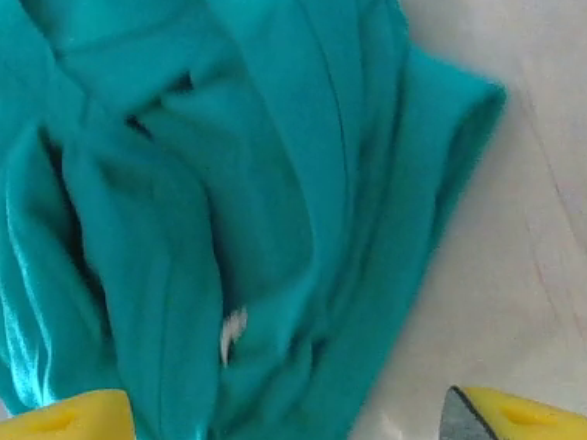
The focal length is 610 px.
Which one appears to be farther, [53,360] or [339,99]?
[53,360]

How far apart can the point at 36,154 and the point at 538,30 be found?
0.384 feet

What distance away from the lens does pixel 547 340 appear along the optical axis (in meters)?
0.130

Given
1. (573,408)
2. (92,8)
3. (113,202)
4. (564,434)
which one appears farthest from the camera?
(92,8)

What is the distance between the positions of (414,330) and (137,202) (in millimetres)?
76

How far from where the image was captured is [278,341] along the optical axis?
5.68 inches

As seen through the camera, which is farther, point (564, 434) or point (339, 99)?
point (339, 99)

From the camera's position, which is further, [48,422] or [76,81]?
[76,81]

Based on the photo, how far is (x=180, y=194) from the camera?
0.163m

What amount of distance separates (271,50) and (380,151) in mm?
34

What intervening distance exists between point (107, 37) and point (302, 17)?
8.3cm

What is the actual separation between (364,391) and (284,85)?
0.081 metres

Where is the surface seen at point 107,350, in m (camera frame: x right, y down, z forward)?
(-0.047, 0.033, 0.153)

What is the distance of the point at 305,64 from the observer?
0.124 metres

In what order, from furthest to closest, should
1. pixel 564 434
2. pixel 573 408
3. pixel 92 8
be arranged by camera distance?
pixel 92 8 → pixel 573 408 → pixel 564 434

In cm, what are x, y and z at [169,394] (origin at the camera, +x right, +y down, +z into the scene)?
(-3.1, 4.3, 15.3)

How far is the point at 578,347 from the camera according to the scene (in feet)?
0.413

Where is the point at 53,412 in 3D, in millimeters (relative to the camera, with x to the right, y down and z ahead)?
(-32, 26, 82)

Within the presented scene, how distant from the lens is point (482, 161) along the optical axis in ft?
0.451

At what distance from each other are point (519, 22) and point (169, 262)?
100mm

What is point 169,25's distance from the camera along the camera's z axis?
0.550 feet

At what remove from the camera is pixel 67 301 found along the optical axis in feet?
0.481

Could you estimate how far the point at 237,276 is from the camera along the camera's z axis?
0.159 meters
